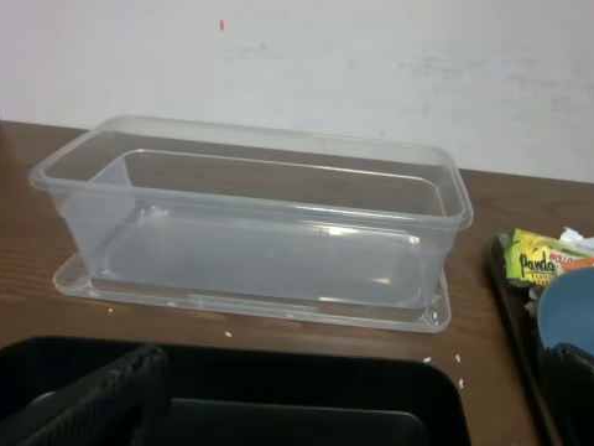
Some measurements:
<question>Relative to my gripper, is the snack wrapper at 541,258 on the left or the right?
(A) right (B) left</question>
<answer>A</answer>
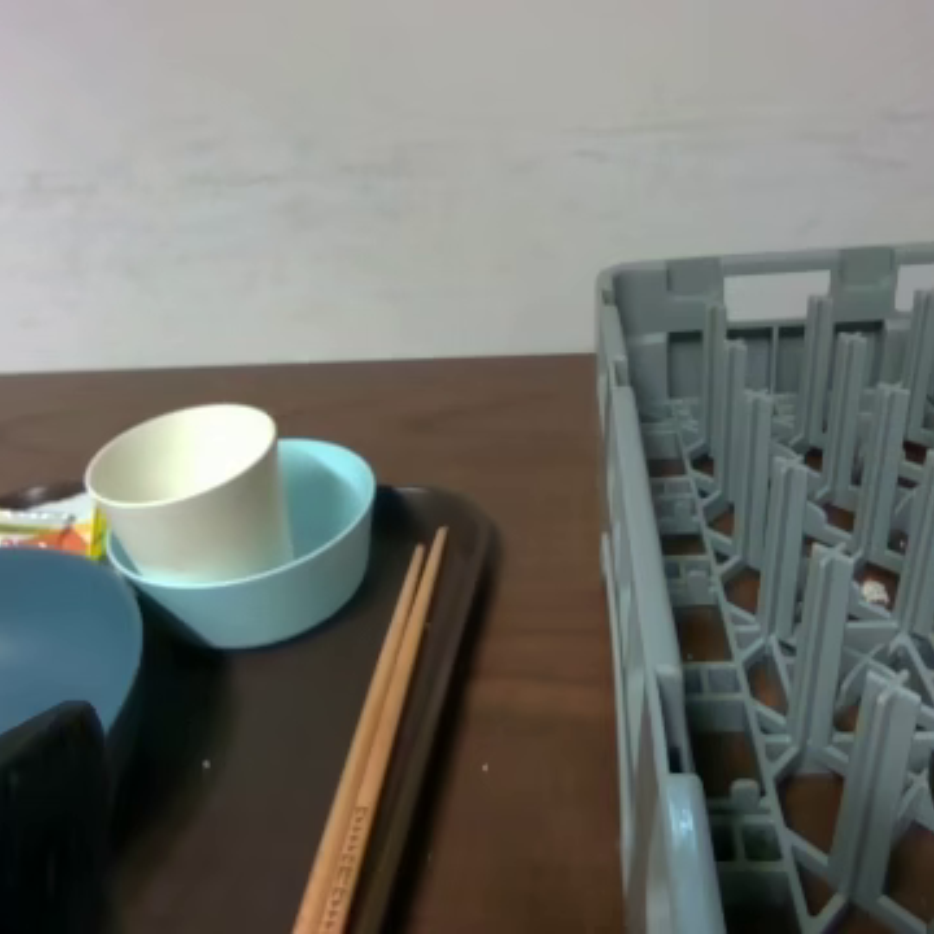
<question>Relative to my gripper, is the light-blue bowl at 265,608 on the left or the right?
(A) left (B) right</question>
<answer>A</answer>
